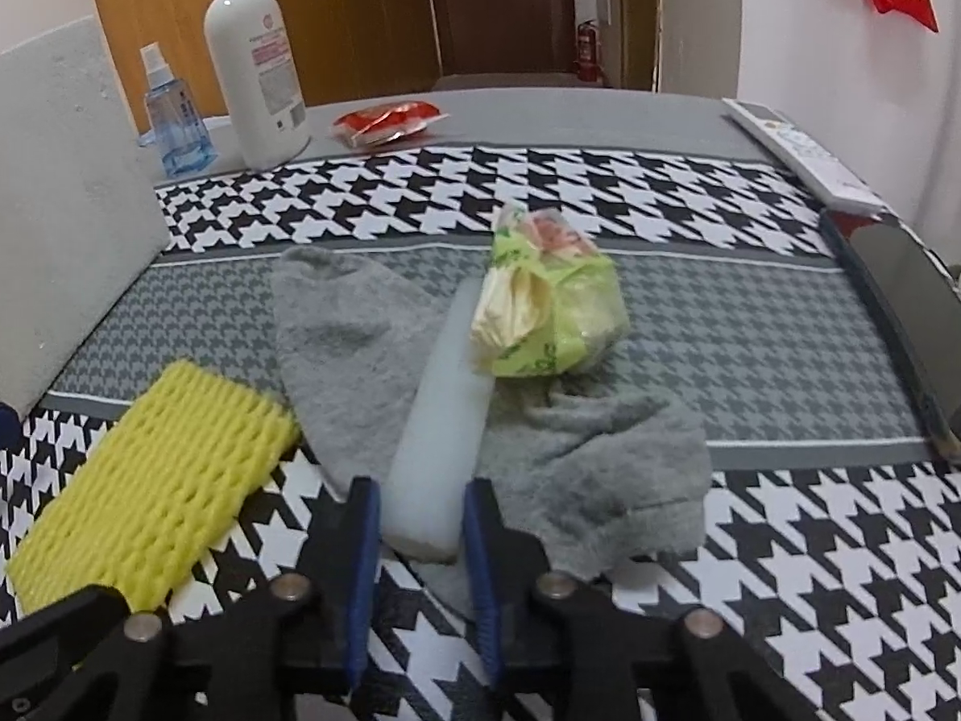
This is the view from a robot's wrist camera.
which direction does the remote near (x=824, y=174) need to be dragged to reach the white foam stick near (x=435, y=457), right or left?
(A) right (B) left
(B) left
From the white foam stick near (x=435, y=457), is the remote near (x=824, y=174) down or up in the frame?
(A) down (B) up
(B) up
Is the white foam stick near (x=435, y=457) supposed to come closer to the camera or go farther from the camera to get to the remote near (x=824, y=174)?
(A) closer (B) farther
(B) farther
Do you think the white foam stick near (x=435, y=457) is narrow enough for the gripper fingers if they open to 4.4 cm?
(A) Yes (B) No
(A) Yes
